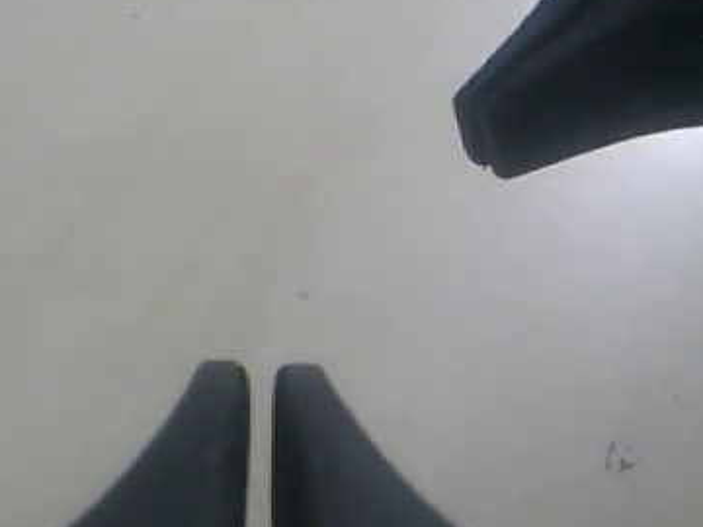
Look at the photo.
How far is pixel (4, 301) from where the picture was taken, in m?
0.376 metres.
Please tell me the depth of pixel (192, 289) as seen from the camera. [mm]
376 millimetres.
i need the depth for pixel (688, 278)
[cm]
36.5 centimetres.
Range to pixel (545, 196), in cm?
40.6 centimetres.
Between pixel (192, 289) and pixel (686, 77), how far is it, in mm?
219 millimetres.
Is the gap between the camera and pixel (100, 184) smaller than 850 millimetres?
Yes.
